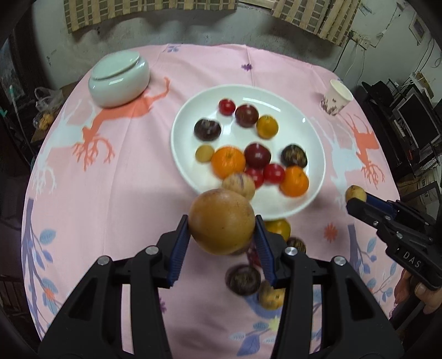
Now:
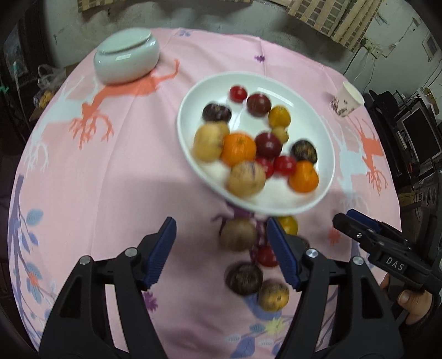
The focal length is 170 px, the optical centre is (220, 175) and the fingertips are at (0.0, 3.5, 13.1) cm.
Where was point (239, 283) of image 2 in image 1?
[238, 284]
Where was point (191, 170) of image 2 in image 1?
[186, 184]
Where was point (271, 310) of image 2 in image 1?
[271, 309]
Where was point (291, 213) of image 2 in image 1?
[283, 216]
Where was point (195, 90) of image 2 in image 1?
[185, 108]
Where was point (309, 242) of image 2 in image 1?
[304, 243]
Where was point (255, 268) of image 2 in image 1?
[253, 270]
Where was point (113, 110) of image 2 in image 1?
[111, 132]
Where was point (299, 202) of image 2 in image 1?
[290, 206]
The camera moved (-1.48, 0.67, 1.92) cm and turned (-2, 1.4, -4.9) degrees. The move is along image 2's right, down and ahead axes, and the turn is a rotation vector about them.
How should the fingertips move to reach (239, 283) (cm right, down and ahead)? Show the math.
Match in image 1: (238, 284)
Lens distortion: too large to triangulate
Depth ~ 16.0 cm
Right of the camera ~ 2.0 cm
Down from the camera ~ 11.9 cm
Offset = (right, down, depth) - fingertips = (2.0, 11.9, 16.0) - (0.0, 3.5, 13.1) = (2.0, 8.4, 2.9) cm
Would closing now pinch that exact spot? no
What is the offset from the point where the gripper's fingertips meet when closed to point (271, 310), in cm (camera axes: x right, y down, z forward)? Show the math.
Match in image 1: (271, 309)
Lens distortion: too large to triangulate
Depth ~ 14.6 cm
Right of the camera ~ 5.9 cm
Down from the camera ~ 15.9 cm
Offset = (right, down, depth) - fingertips = (5.9, 15.9, 14.6) - (0.0, 3.5, 13.1) = (5.9, 12.4, 1.5) cm
Would closing now pinch that exact spot? no
